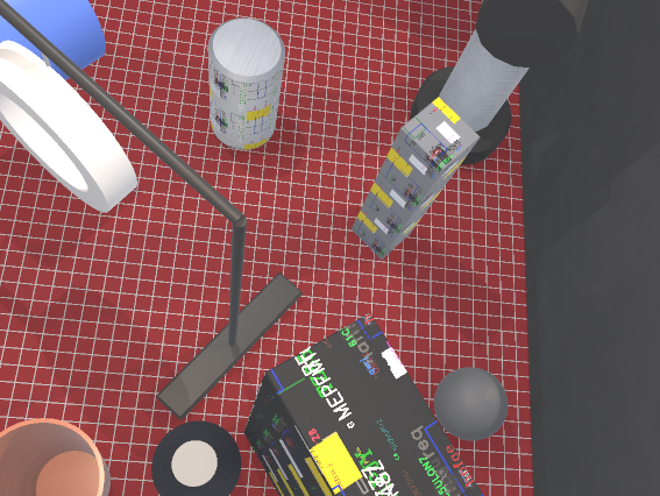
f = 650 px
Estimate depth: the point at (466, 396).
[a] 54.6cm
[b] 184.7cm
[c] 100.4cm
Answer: a
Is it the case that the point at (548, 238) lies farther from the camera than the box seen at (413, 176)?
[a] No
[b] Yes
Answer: b
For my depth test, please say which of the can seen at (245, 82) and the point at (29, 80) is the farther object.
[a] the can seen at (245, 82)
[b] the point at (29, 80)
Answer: a
